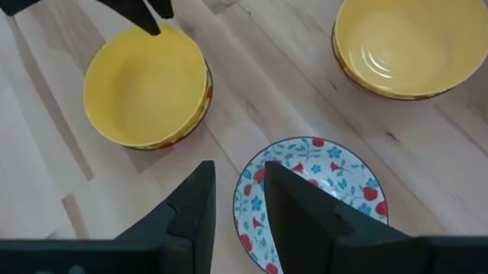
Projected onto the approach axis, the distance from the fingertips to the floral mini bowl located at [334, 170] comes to fifteen centimetres.
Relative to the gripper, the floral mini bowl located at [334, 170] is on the right.
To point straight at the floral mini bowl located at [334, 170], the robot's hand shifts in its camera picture down.
